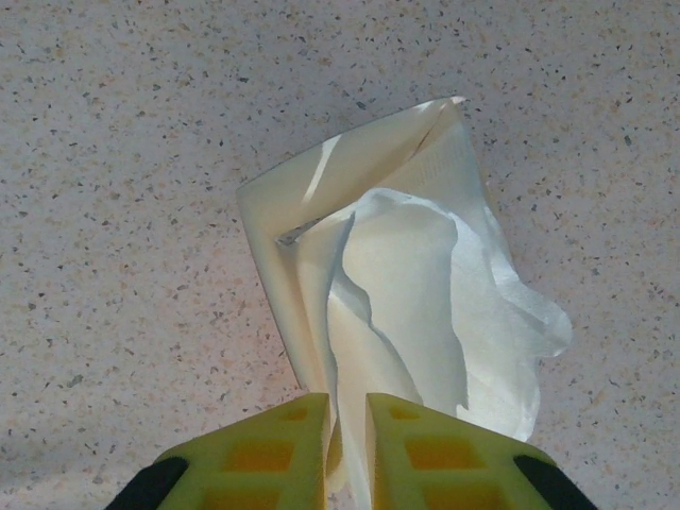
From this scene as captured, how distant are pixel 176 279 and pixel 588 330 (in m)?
0.197

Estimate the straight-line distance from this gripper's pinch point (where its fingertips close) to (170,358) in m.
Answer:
0.122

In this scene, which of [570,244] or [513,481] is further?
[570,244]

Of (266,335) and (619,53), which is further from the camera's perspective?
(619,53)

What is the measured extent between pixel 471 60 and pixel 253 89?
10.9 centimetres

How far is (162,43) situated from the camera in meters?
0.196

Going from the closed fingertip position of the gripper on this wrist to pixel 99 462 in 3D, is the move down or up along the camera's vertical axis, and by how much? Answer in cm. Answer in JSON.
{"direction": "down", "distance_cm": 5.5}

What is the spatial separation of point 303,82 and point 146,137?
7.8cm

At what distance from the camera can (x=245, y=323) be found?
0.189 metres

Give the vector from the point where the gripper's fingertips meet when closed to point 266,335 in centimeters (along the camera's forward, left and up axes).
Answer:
(9.7, 3.6, 0.0)

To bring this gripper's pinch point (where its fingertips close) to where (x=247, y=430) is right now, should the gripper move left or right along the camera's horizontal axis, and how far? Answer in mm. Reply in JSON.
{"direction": "left", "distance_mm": 18}

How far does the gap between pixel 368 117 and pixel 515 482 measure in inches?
6.89

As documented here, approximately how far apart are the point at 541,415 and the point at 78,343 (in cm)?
21.6

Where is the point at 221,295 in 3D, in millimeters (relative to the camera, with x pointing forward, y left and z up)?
(189, 55, -17)

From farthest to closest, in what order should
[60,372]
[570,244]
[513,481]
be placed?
[570,244] → [60,372] → [513,481]

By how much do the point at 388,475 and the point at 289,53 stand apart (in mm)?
194

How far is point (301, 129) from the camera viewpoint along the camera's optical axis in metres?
0.198

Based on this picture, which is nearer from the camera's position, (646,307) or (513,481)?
(513,481)

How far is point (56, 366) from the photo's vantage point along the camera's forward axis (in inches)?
7.18

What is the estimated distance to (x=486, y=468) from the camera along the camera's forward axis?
6.1 cm

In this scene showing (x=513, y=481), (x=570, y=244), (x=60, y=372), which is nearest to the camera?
(x=513, y=481)

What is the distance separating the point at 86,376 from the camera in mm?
183

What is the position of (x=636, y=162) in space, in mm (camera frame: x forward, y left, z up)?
(209, -150, 49)

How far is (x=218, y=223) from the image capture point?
0.192 m

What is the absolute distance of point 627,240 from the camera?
20.5 centimetres

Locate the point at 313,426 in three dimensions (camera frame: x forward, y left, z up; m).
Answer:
(0.073, 0.005, -0.029)

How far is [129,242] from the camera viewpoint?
0.188m
